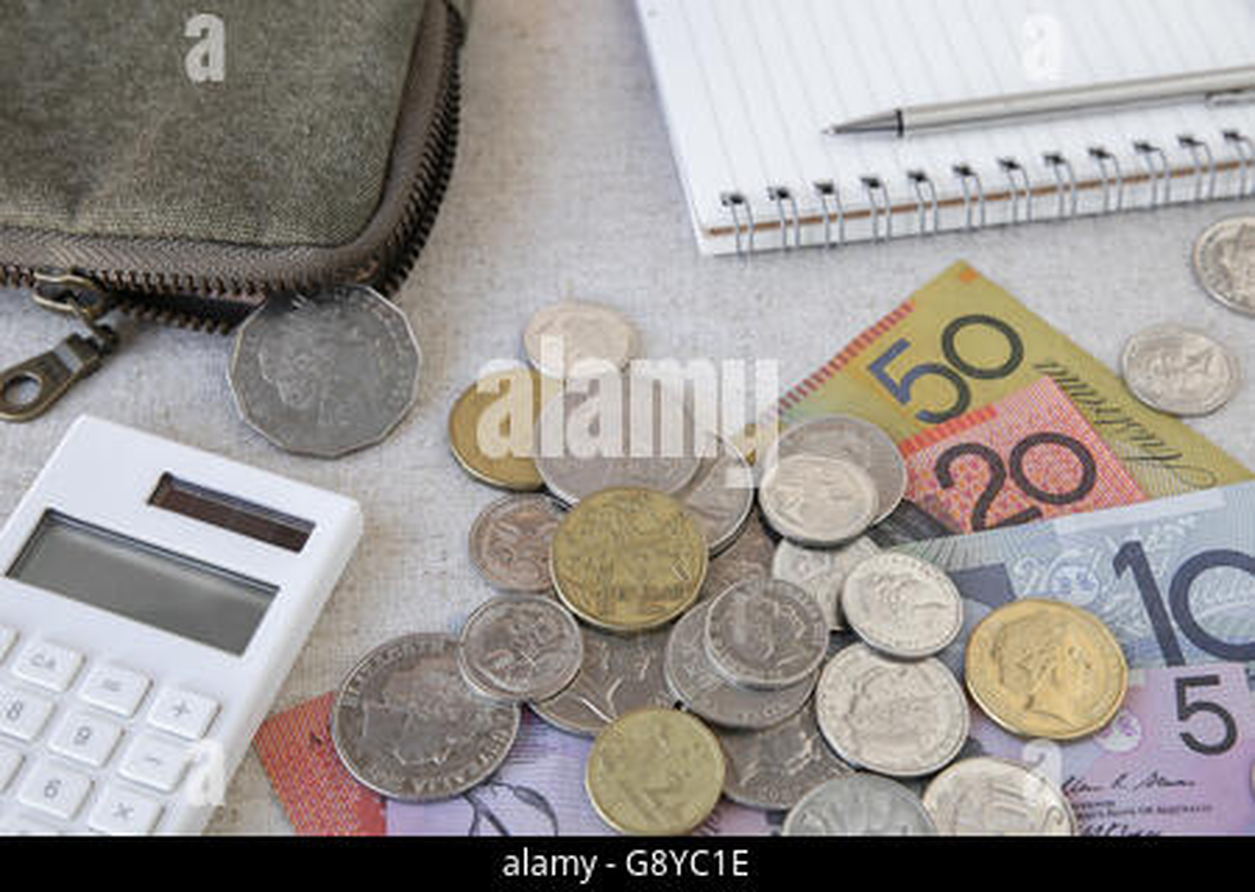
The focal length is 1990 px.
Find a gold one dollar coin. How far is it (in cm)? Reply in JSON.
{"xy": [1047, 670], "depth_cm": 31.2}
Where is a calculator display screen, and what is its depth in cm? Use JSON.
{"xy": [143, 583], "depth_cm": 31.3}
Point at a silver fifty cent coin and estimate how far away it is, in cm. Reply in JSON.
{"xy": [324, 372], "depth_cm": 33.6}
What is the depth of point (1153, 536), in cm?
32.7
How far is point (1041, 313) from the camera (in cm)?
35.2
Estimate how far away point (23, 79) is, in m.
0.339
